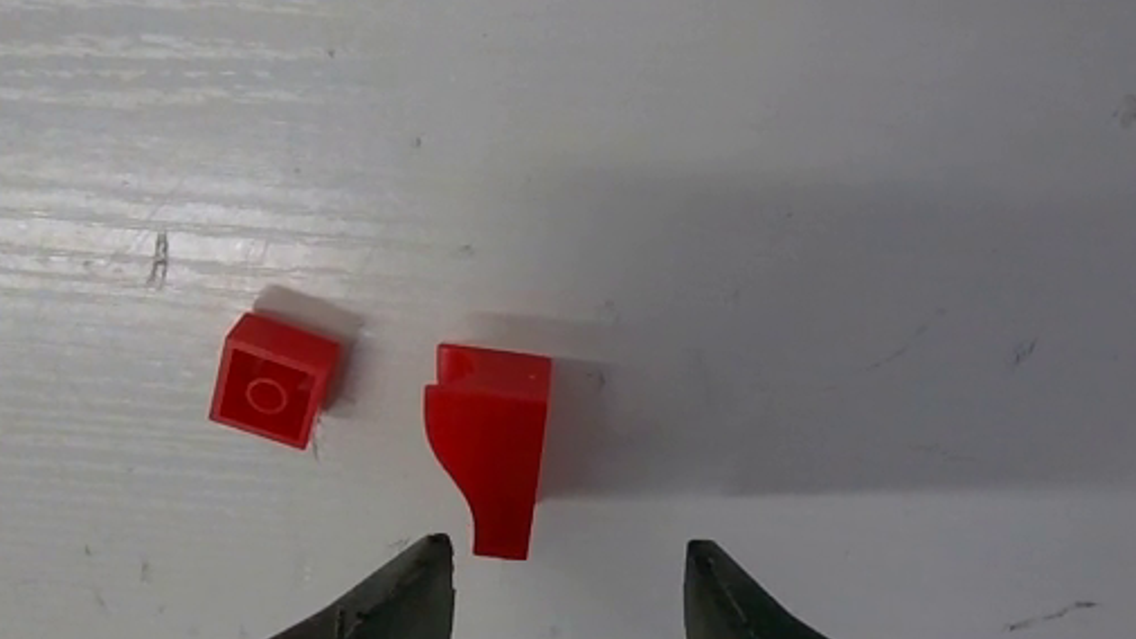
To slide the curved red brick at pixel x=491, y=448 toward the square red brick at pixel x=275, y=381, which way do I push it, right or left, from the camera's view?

left

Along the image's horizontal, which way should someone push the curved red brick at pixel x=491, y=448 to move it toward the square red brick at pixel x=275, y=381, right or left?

left

